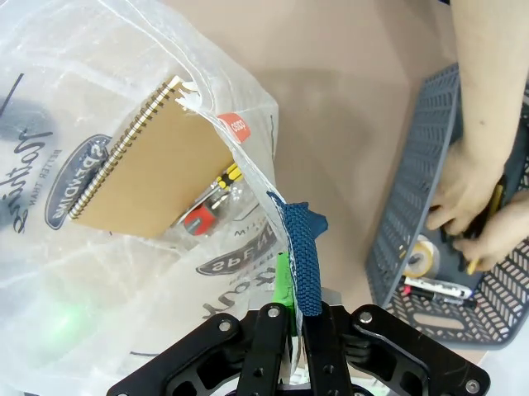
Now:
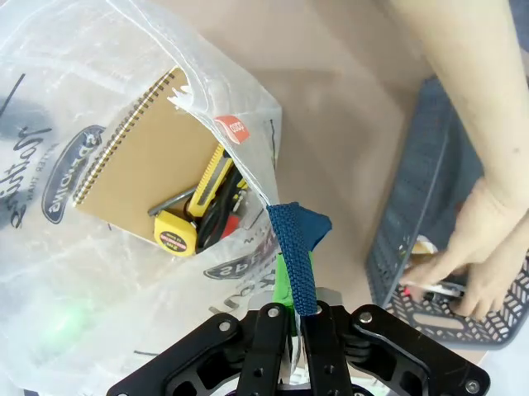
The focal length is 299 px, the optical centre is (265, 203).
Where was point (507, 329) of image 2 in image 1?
[507, 329]
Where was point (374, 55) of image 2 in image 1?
[373, 54]
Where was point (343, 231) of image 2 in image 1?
[343, 231]
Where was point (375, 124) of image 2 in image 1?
[375, 123]
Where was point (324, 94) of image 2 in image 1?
[323, 93]
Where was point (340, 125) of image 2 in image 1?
[339, 125]
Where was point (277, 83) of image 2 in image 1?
[276, 83]
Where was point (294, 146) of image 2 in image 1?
[294, 146]
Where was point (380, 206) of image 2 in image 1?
[380, 206]
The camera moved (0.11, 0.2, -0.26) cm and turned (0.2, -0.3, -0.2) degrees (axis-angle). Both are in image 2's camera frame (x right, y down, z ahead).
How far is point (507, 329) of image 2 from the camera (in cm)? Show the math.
Same point in image 1: (507, 329)
Lens distortion: too large to triangulate
Estimated depth ~ 27.3 cm
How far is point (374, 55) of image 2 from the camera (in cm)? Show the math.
Same point in image 1: (373, 54)
Lens distortion: too large to triangulate
Estimated depth ~ 32.4 cm
